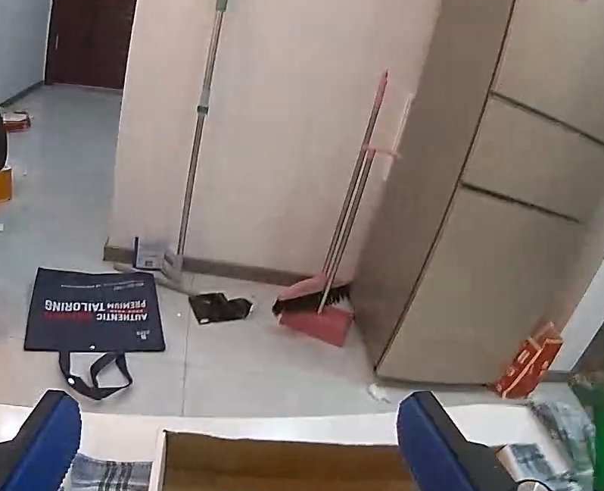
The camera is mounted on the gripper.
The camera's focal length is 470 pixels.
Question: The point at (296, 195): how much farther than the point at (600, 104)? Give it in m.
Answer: around 0.55 meters

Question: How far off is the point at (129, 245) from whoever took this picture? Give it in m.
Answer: around 1.62 meters

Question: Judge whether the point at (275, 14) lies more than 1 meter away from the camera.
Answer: yes

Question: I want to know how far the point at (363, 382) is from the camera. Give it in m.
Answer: around 1.46 meters

